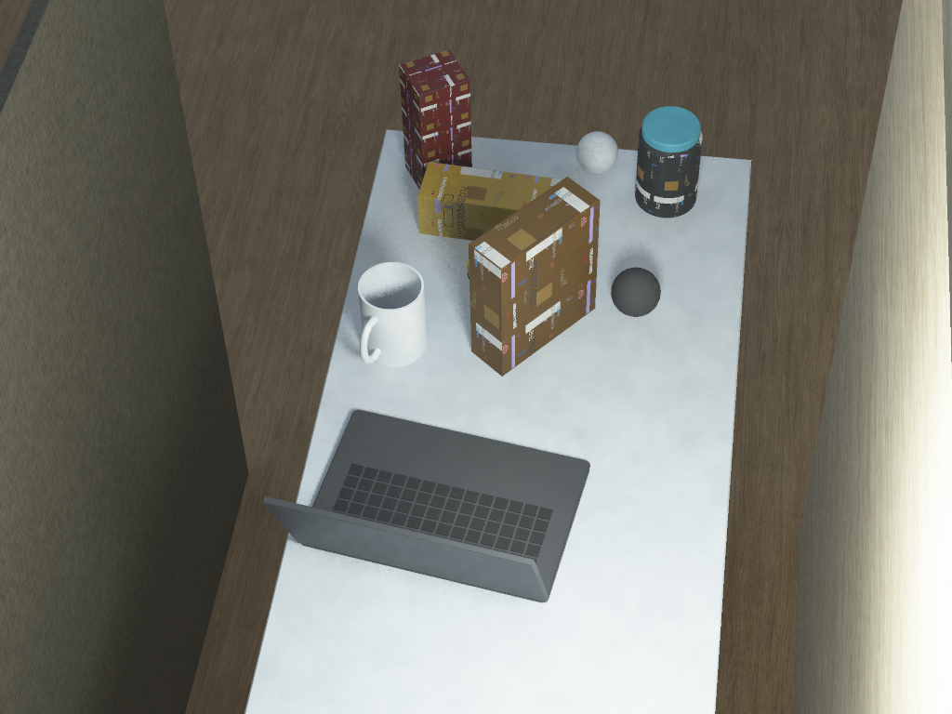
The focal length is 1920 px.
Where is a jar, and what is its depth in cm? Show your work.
Pixel: (668, 162)
Endpoints: (664, 217), (673, 106)
Apparent span = √((673 − 664)² + (217 − 106)²) = 111 px
Physical span ≈ 15.8 cm
Depth = focal length × physical span / apparent span = 1920 × 15.8 / 111 = 273.3 cm
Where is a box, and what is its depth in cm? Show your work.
Pixel: (435, 113)
Endpoints: (402, 121), (470, 117)
Apparent span = √((470 − 402)² + (121 − 117)²) = 68 px
Physical span ≈ 9.8 cm
Depth = focal length × physical span / apparent span = 1920 × 9.8 / 68 = 276.7 cm
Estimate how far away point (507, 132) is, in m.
4.165
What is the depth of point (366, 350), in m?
2.483
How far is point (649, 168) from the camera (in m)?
2.649
